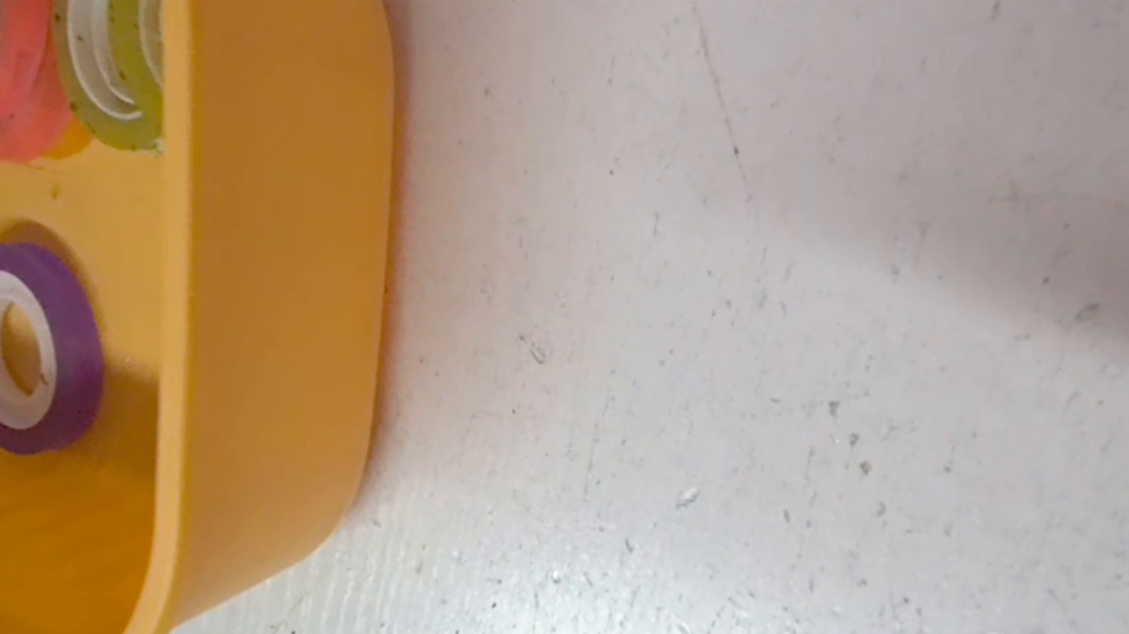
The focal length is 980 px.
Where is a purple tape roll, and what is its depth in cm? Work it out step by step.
Position in the image: (19, 282)
Edge pixels: (29, 245), (29, 452)
Size in the image = 452 − 245 = 207 px
Real size ≈ 5.2 cm
Distance = focal length × real size / size in the image = 980 × 5.2 / 207 = 24.6 cm
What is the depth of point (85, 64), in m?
0.219
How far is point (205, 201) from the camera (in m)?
0.151
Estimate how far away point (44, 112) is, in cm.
23.3
